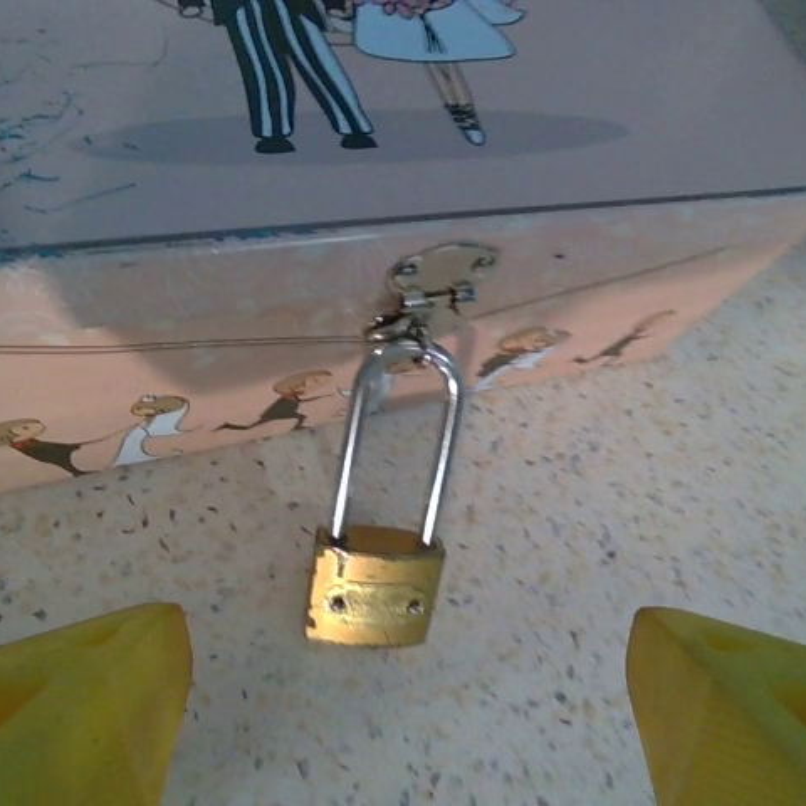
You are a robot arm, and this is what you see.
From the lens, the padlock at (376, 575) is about 14.5 cm away.
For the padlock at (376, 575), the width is 2.4 cm.
